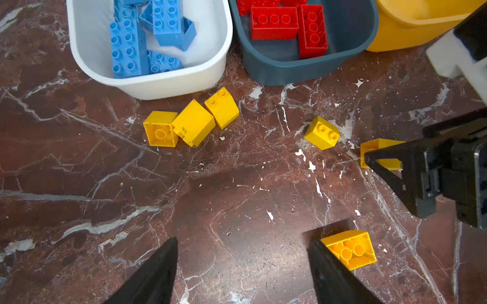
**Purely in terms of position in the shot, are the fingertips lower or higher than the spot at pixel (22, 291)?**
higher

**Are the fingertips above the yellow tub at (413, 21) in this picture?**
no

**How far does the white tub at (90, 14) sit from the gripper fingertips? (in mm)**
280 mm

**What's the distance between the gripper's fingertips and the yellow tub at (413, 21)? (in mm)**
292 mm

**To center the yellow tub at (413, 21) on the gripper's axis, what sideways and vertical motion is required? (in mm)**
right: 198 mm, up: 124 mm

